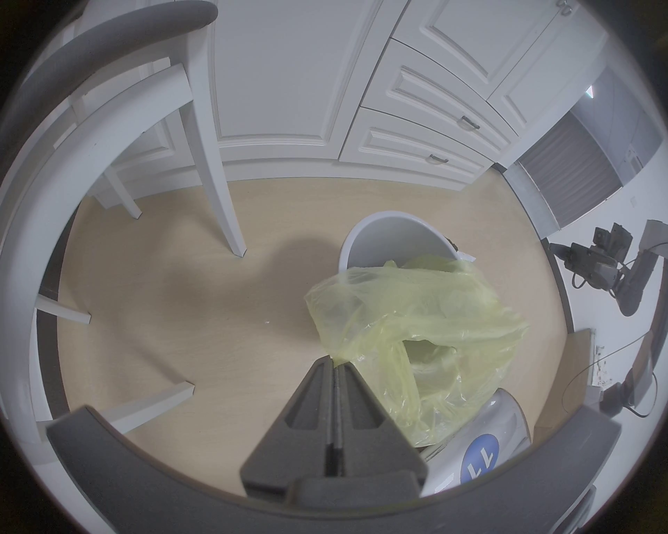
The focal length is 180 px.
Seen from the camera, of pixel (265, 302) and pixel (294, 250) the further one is pixel (294, 250).
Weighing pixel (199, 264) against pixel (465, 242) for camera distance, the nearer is pixel (199, 264).
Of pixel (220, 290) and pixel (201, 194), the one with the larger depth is pixel (201, 194).
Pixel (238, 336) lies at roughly 13.4 inches from the camera.
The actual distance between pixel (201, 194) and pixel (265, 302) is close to 14.8 inches.
